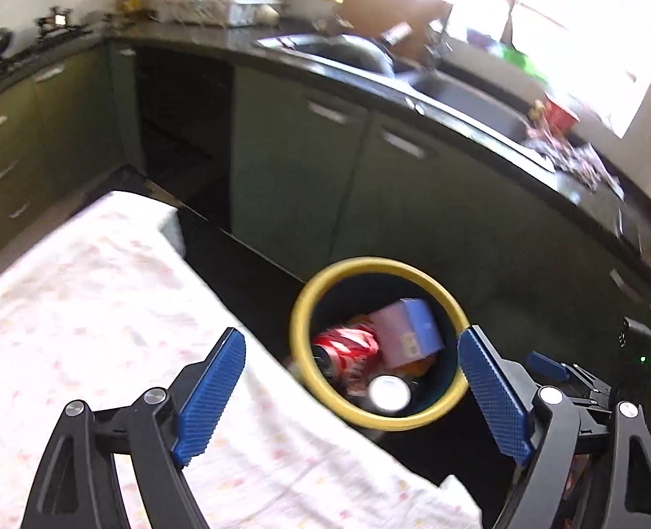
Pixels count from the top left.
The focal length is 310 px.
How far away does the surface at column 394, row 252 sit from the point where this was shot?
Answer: 80.0 cm
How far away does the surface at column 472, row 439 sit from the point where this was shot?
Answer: 88.3 cm
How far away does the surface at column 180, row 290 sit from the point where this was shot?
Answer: 29.8 cm
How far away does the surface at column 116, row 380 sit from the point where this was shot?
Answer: 22.5 cm
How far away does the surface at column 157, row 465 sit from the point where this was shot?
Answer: 5.2 cm
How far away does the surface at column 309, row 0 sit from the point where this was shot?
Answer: 91.1 cm
